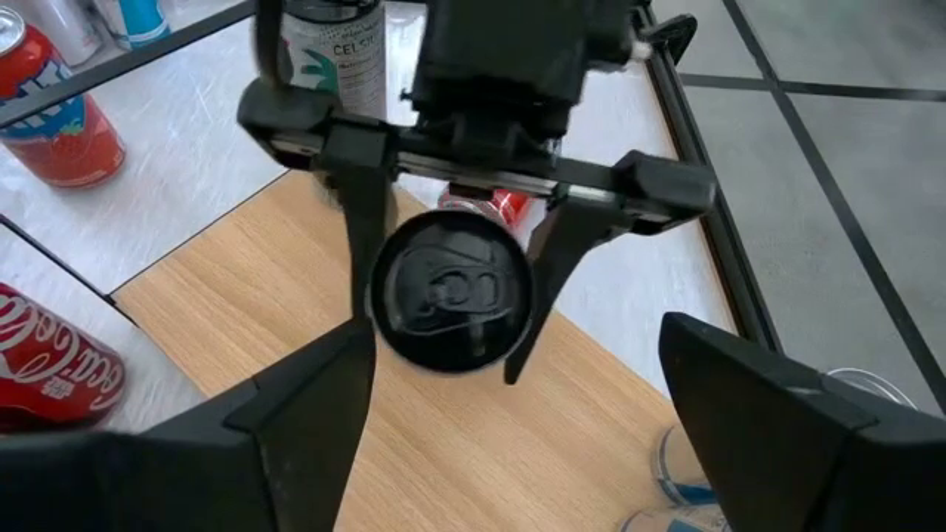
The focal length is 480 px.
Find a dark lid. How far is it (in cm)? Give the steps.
Pixel: (451, 278)
Edges: (370, 291), (532, 291)
Span in the image = 532 - 370 = 162 px
Real span ≈ 5.5 cm
Distance = focal length × real span / span in the image = 480 × 5.5 / 162 = 16.3 cm
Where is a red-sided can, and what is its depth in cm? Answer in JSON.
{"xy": [61, 370], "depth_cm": 25.7}
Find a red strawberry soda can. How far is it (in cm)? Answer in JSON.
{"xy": [64, 142], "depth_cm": 34.3}
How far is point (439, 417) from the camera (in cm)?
29.9
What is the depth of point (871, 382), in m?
0.20
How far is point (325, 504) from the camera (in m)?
0.08
